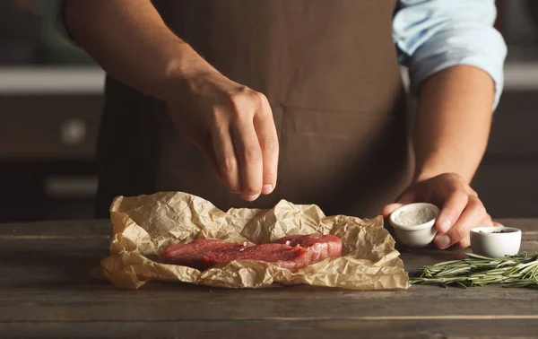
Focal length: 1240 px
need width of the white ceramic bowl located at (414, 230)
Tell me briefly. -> The real width of the white ceramic bowl located at (414, 230) is roughly 6 cm.
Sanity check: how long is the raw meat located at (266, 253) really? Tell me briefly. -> Lengthwise, the raw meat located at (266, 253) comes in at around 20 cm.
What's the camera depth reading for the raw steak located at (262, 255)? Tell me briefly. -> From the lens, the raw steak located at (262, 255) is about 137 cm away.
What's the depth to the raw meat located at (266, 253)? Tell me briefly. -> The distance from the camera to the raw meat located at (266, 253) is 137 cm.
